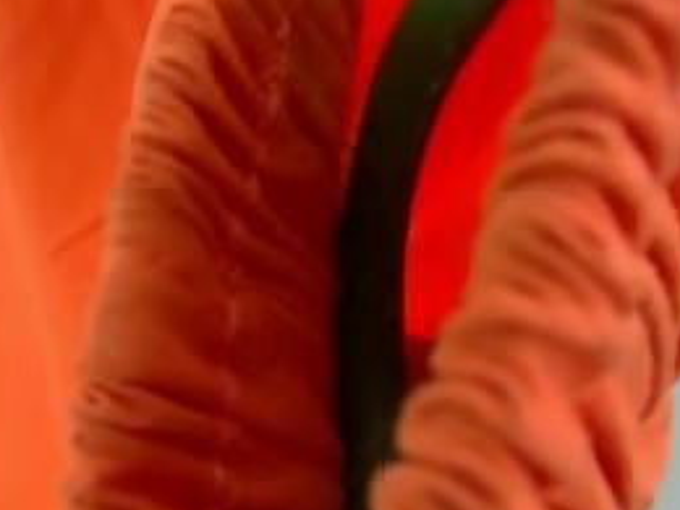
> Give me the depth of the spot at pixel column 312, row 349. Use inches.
The camera is separated from the spot at pixel column 312, row 349 by 3.9 inches.
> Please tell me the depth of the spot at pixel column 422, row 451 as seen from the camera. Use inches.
From where the picture was taken, the spot at pixel column 422, row 451 is about 3.2 inches away.
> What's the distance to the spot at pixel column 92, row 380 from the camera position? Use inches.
The z-distance from the camera to the spot at pixel column 92, row 380 is 3.6 inches.
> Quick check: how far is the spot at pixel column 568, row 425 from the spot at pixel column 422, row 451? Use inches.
A string stretched from the spot at pixel column 568, row 425 to the spot at pixel column 422, row 451 would measure 0.5 inches.
